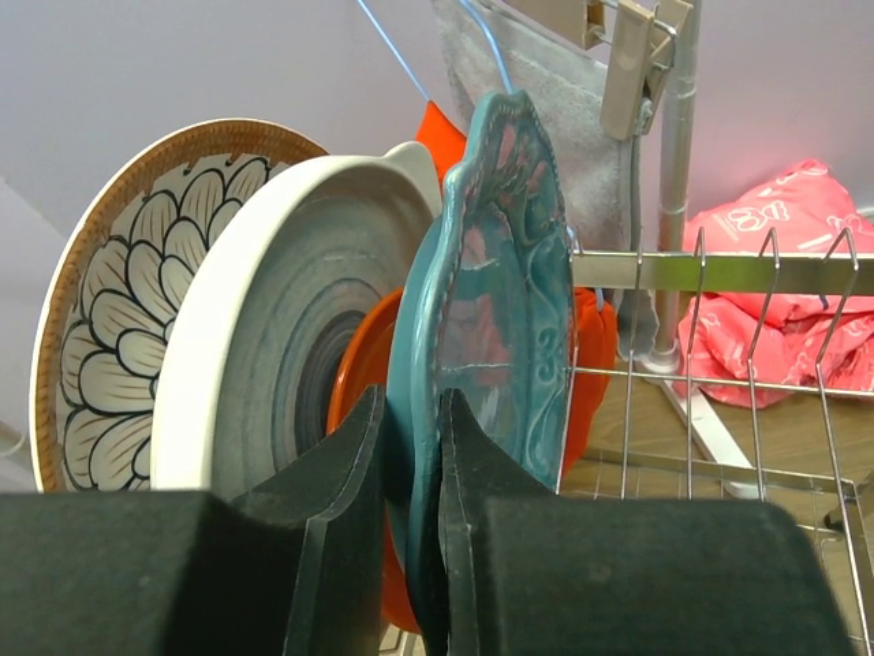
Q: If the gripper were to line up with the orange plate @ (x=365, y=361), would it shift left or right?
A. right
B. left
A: B. left
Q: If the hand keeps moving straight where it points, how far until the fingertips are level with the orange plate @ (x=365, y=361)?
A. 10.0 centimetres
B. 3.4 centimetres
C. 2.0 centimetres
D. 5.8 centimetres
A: B. 3.4 centimetres
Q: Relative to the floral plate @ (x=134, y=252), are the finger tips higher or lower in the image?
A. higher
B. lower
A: B. lower
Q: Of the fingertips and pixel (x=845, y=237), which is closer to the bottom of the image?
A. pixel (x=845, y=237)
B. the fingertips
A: B. the fingertips
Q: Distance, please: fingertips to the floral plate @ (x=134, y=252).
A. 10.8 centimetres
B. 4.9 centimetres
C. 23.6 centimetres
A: A. 10.8 centimetres
